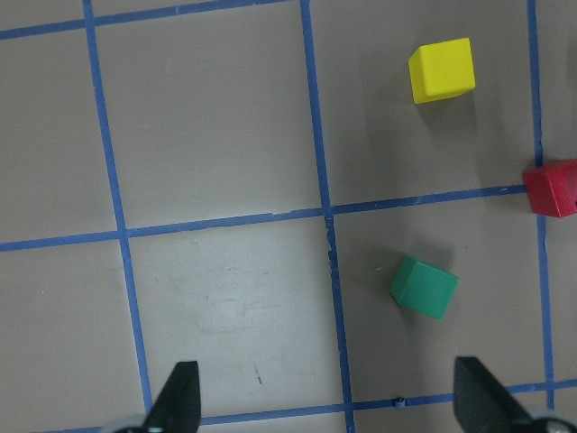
**Question:** To drag the green cube at (x=424, y=288) away from the centre of the photo, which way should it be pulled, right or left?
(A) right
(B) left
**Answer:** A

**Question:** To push the red block at (x=550, y=184) toward the yellow cube at (x=442, y=71), should I put my hand on the left or right side of the red block at (x=550, y=184), as seen from the camera?
(A) right
(B) left
**Answer:** A

**Question:** Reading the image from its right edge, does the red block at (x=550, y=184) come later than the yellow cube at (x=442, y=71)?
(A) no
(B) yes
**Answer:** A

